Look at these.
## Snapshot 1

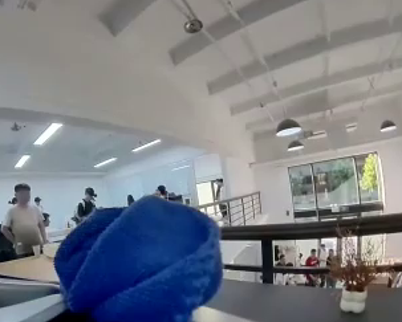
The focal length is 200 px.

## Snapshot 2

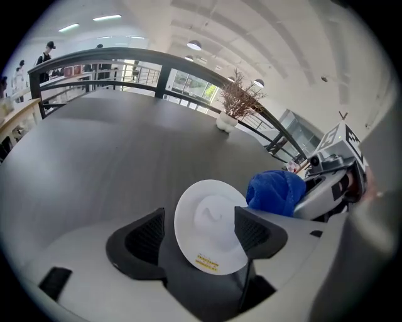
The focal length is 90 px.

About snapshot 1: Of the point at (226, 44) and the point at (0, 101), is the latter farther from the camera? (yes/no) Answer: no
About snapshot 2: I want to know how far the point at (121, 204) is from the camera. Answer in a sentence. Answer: The point at (121, 204) appears at a camera distance of 0.11 m.
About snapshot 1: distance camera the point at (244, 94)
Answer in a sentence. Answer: The photo places the point at (244, 94) at a depth of 5.36 m.
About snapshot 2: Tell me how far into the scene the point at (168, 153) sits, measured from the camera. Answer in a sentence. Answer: The point at (168, 153) appears at a camera distance of 0.22 m.
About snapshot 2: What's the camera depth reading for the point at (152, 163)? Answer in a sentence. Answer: The point at (152, 163) sits 0.18 m from the camera.
